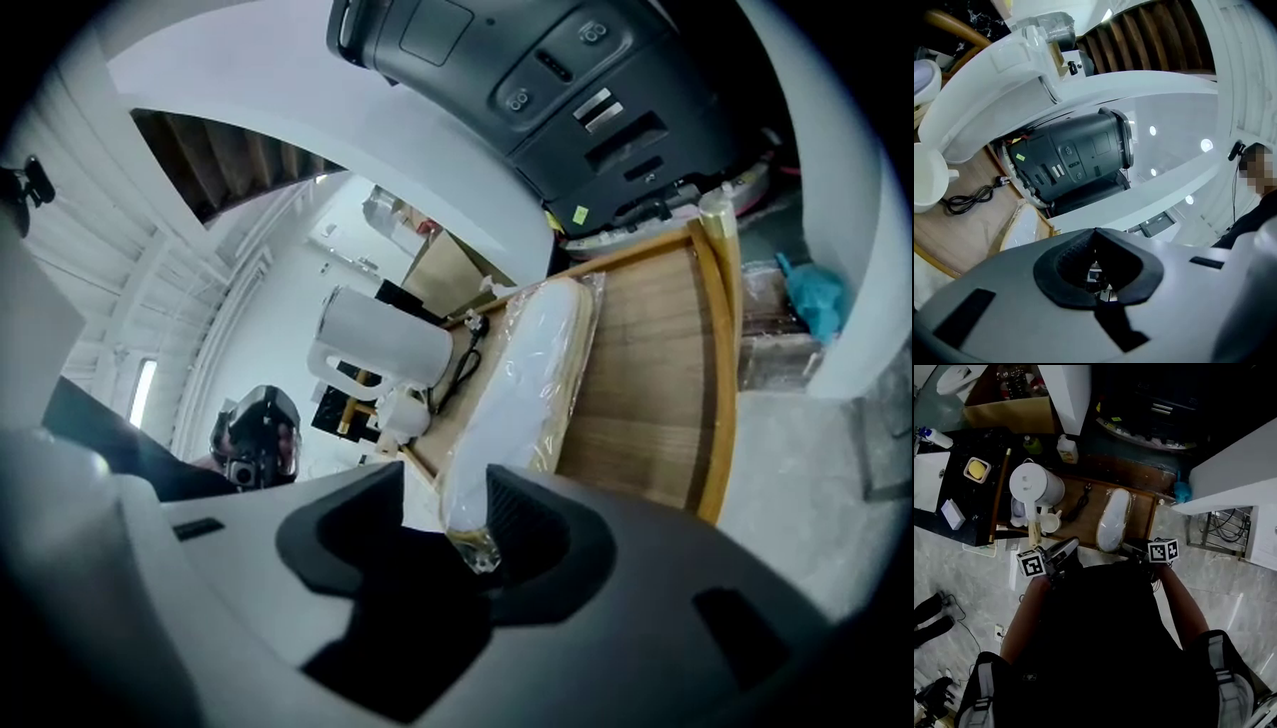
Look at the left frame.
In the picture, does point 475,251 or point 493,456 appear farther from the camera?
point 475,251

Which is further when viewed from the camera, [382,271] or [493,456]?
[382,271]

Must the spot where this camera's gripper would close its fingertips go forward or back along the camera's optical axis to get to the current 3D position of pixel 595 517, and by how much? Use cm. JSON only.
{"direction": "back", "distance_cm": 5.9}

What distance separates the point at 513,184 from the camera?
63.2cm

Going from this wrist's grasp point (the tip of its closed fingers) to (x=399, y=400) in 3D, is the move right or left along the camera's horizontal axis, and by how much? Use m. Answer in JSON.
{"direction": "left", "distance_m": 0.078}

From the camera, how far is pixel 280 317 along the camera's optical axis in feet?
8.527

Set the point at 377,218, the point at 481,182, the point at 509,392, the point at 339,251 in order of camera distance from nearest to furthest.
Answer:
the point at 509,392 < the point at 481,182 < the point at 377,218 < the point at 339,251

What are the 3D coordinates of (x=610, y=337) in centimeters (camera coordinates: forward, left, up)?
(15.8, -14.1, 2.2)

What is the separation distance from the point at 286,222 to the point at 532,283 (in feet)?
12.121

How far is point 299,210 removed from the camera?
8.453 ft

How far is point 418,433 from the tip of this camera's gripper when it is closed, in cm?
30.1

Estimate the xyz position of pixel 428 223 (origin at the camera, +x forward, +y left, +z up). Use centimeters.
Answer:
(107.9, 9.9, 78.1)

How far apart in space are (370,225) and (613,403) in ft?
7.150

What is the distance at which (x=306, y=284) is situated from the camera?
276.9 cm

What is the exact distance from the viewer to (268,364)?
2501 mm

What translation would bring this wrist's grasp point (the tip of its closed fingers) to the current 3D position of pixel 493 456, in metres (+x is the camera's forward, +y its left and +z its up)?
(0.062, -0.046, -0.023)

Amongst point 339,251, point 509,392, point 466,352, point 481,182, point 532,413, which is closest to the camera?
point 532,413

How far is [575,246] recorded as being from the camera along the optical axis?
1.984 ft

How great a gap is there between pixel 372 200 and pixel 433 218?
1381mm

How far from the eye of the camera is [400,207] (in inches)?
45.33

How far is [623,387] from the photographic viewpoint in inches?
5.31

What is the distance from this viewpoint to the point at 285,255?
2.633 meters

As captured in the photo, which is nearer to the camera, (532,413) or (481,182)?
(532,413)

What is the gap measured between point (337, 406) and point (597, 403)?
0.607 metres

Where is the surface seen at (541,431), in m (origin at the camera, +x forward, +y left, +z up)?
(0.151, -0.071, -0.051)

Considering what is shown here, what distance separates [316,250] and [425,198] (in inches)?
128.52

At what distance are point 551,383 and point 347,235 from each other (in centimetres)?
379.5
